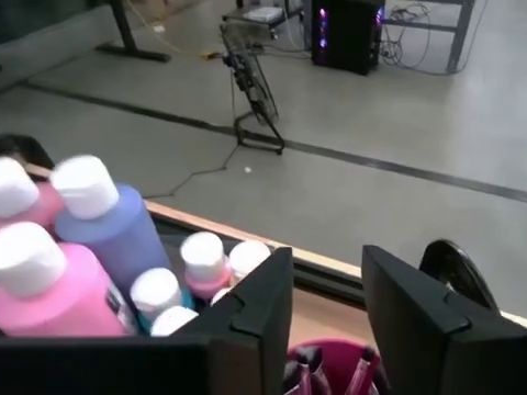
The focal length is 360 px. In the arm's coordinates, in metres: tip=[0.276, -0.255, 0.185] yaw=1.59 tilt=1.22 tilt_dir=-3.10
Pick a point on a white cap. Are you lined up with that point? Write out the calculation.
White cap: pixel (20, 258)
Going straight down, the gripper lands at: (336, 373)
Offset right in the image ≈ -0.135 m
Offset up in the image ≈ 0.028 m
Image right, in the arm's axes = (cos(yaw), sin(yaw)) = (cos(1.59), sin(1.59)) = (-0.019, 1.000)
Image up, in the arm's axes = (-sin(yaw), cos(yaw)) = (-1.000, -0.019)
Move = offset right × image right + offset up × image up = -0.135 × (-0.019, 1.000) + 0.028 × (-1.000, -0.019) = (-0.025, -0.136) m
New position = tip + move = (0.276, -0.255) + (-0.025, -0.136) = (0.251, -0.391) m
Length of the move = √((-0.025)² + (-0.136)²) = 0.138 m
Lined up (within 0.02 m)? 0.138 ≥ 0.02, so no
